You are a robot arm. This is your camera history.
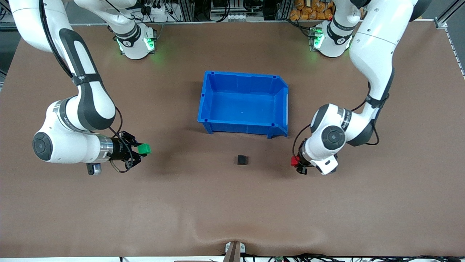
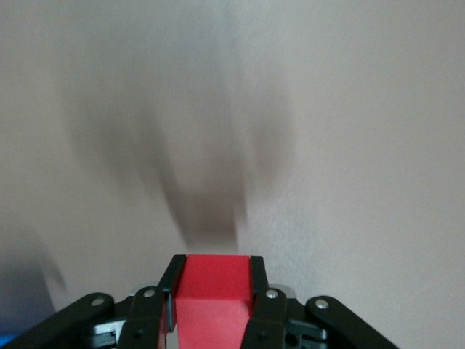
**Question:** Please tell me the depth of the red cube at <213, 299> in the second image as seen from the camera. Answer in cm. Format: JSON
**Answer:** {"estimate_cm": 12.3}

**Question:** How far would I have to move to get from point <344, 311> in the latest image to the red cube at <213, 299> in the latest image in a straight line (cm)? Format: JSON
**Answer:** {"estimate_cm": 5.3}

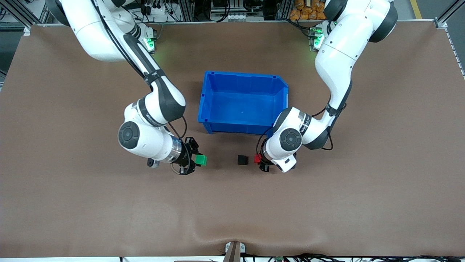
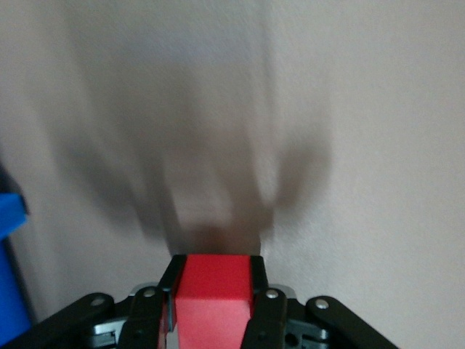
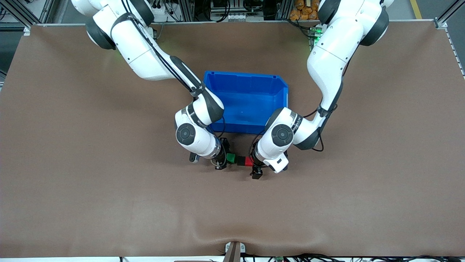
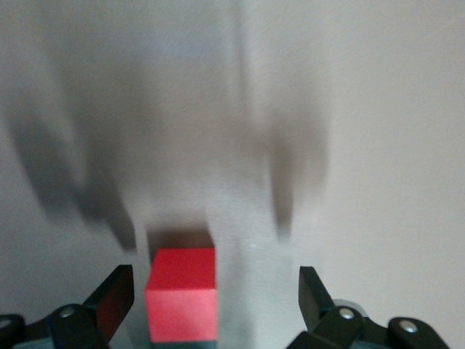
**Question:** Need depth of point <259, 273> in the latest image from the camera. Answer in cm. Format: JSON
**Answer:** {"estimate_cm": 17.7}

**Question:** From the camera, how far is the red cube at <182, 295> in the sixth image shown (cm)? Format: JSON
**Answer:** {"estimate_cm": 13.3}

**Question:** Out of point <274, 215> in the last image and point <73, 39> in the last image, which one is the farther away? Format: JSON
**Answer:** {"estimate": "point <274, 215> in the last image"}

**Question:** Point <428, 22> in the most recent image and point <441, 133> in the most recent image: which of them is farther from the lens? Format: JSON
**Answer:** {"estimate": "point <441, 133> in the most recent image"}

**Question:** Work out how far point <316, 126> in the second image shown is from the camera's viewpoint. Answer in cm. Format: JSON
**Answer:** {"estimate_cm": 17.0}

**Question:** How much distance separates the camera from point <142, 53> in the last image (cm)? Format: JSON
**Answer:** {"estimate_cm": 12.6}

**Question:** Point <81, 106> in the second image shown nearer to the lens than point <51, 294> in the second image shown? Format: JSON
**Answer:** {"estimate": true}

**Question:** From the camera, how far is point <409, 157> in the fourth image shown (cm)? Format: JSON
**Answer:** {"estimate_cm": 13.5}

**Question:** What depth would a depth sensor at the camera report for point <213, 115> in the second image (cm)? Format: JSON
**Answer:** {"estimate_cm": 17.1}

